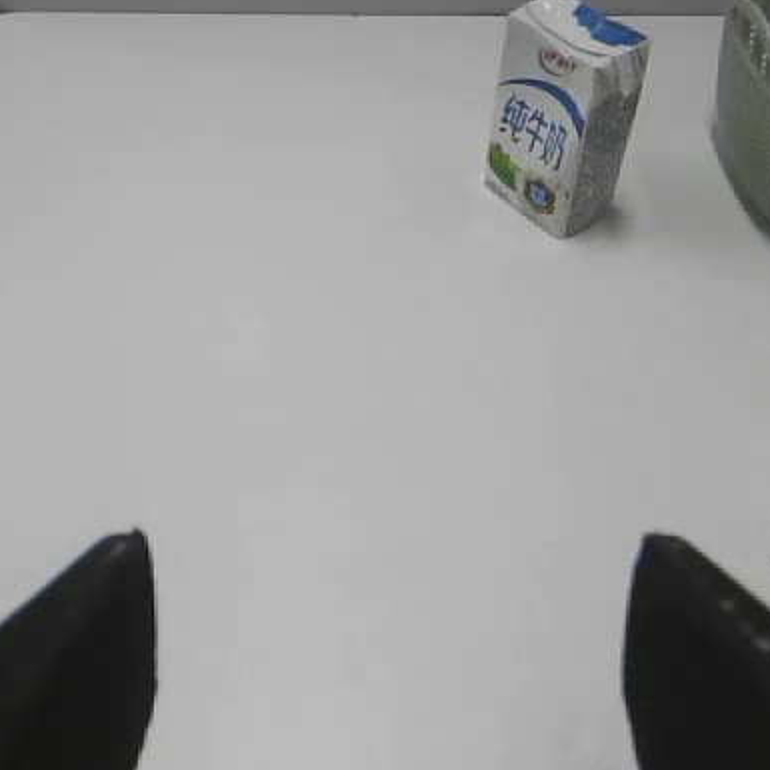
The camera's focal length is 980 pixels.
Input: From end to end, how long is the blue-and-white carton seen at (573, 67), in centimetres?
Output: ~11.2 centimetres.
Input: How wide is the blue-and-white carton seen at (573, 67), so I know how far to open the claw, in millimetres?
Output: ~70 millimetres.
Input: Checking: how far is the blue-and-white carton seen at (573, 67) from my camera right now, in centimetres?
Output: ~46.2 centimetres.
